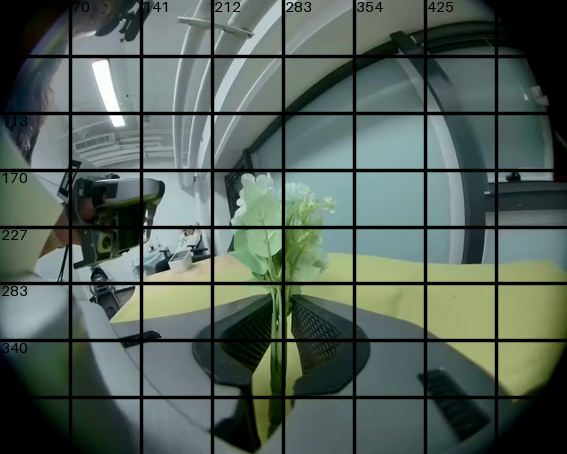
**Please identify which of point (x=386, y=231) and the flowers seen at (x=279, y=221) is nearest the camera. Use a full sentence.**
Checking point (x=386, y=231) against the flowers seen at (x=279, y=221), the one with less depth is the flowers seen at (x=279, y=221).

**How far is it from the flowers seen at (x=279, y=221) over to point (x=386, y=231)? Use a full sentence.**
The 3D distance between the flowers seen at (x=279, y=221) and point (x=386, y=231) comes to 75.0 cm.

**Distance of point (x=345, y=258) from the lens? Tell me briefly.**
Point (x=345, y=258) has a depth from the camera of 44.9 cm.

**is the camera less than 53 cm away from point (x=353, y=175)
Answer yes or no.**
No.

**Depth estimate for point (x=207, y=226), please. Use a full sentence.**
From the viewpoint of this photo, point (x=207, y=226) is 254.6 cm away.

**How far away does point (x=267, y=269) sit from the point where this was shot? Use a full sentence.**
In this image, the depth of point (x=267, y=269) is roughly 9.7 cm.

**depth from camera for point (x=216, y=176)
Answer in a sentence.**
The distance from the camera to point (x=216, y=176) comes out to 210.3 cm.

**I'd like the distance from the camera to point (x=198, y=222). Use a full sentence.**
Relative to the camera, point (x=198, y=222) sits at a depth of 258.4 cm.

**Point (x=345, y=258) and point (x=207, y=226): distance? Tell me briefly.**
The straight-line distance between point (x=345, y=258) and point (x=207, y=226) is 276.7 cm.

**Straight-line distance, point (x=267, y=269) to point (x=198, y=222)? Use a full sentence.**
The vector from point (x=267, y=269) to point (x=198, y=222) has a length of 308.3 cm.

